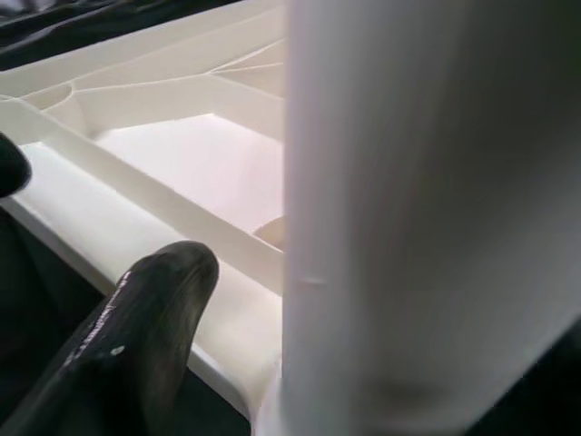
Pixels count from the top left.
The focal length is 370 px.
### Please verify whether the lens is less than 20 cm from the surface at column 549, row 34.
yes

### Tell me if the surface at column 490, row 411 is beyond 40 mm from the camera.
yes

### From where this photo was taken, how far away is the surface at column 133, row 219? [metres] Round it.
Estimated at 0.17 m.

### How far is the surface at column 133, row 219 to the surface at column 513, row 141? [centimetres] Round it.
Looks like 15 cm.

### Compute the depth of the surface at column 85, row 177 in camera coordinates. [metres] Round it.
Estimated at 0.19 m.

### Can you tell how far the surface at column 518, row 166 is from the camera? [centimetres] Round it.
10 cm from the camera.

